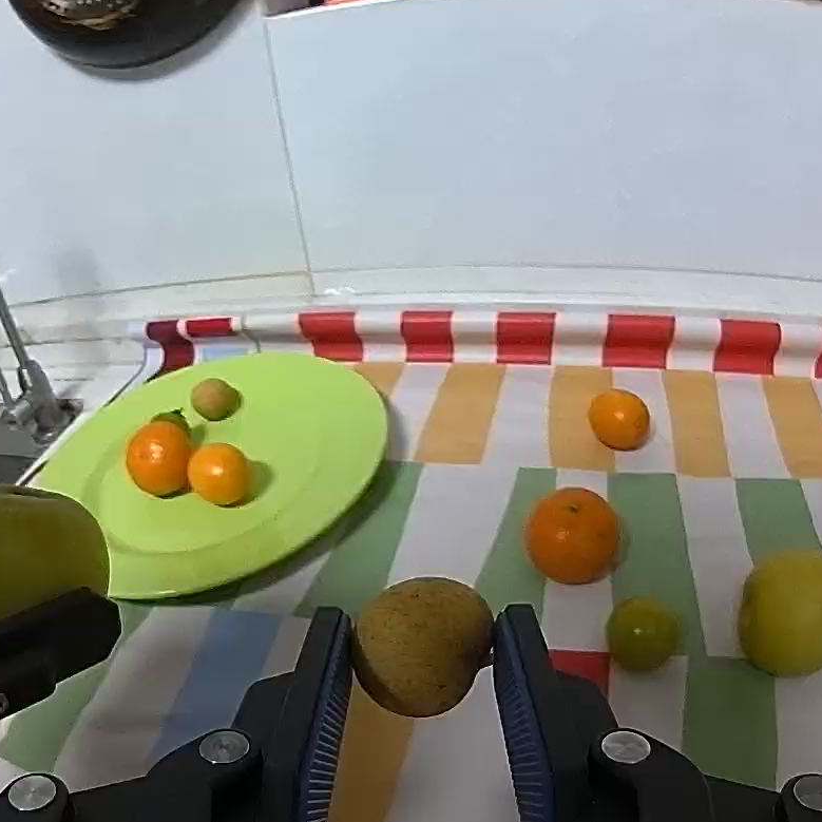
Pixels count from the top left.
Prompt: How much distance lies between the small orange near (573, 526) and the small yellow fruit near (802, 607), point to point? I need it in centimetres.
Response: 10.0 cm

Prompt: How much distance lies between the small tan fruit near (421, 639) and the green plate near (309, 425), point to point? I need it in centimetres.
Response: 29.0 cm

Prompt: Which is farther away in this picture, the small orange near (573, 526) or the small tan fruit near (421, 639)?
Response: the small orange

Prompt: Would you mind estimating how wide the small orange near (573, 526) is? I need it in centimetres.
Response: 4.0 cm

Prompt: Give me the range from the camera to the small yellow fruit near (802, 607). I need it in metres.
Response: 0.201 m

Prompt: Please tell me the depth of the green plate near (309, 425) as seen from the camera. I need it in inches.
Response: 15.3 in

